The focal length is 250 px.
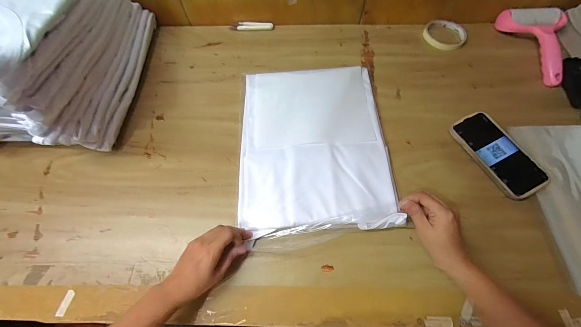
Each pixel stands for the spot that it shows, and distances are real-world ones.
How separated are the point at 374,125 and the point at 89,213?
1.712 feet

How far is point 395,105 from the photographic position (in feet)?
1.606

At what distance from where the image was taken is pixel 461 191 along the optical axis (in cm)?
41.2

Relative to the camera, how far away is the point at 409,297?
0.355 meters

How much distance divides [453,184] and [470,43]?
350 millimetres

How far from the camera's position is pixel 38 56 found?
0.328 meters

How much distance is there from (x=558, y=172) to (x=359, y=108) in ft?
1.137

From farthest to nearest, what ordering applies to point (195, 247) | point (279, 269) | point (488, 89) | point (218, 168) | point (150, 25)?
point (150, 25), point (488, 89), point (218, 168), point (279, 269), point (195, 247)

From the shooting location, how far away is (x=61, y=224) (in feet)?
1.352

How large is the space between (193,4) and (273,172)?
1.460 ft

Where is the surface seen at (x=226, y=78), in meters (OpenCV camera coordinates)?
(-0.139, -0.183, 0.531)

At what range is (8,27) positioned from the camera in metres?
0.321

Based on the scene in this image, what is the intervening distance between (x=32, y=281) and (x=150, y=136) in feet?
0.922

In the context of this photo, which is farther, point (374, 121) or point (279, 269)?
point (374, 121)

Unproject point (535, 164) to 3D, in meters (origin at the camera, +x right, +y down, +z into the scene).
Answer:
(0.419, 0.002, 0.420)

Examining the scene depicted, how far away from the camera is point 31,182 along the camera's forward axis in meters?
0.441

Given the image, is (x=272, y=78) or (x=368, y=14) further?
(x=368, y=14)

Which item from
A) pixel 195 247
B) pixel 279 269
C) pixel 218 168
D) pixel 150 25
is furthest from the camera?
pixel 150 25

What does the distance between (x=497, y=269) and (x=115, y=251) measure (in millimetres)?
589

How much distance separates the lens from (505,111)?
48.0cm

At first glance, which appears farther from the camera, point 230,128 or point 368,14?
point 368,14

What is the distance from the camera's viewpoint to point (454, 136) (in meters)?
0.448

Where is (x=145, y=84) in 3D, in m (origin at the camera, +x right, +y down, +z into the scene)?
(-0.309, -0.167, 0.523)
